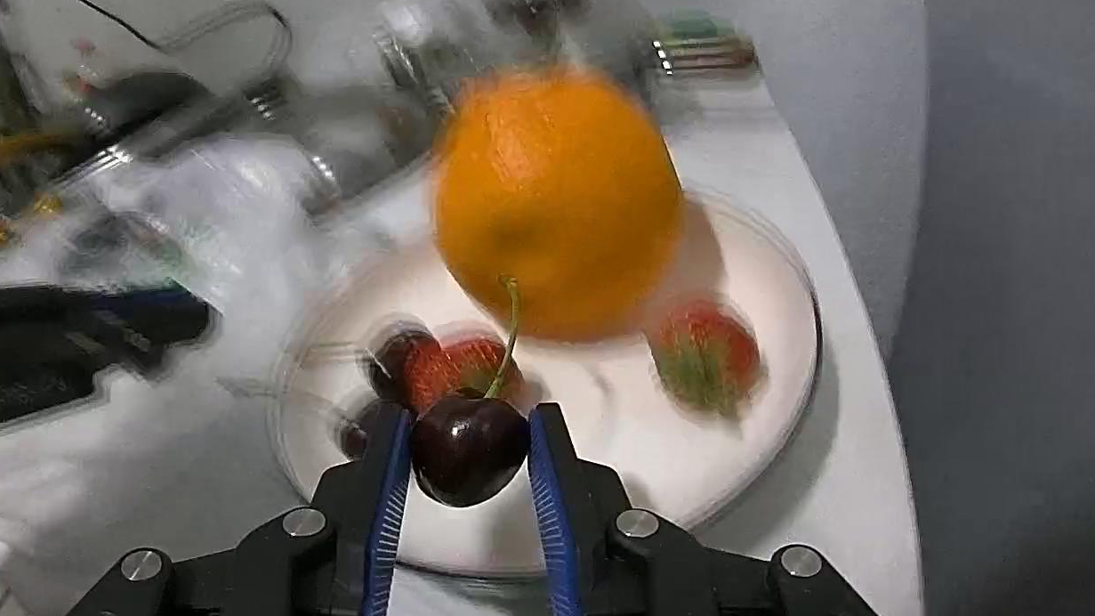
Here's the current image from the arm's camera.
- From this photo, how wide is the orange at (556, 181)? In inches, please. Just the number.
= 3
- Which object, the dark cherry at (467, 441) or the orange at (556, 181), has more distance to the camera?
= orange
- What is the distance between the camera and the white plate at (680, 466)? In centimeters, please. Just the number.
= 14
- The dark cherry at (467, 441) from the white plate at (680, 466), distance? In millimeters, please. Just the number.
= 72
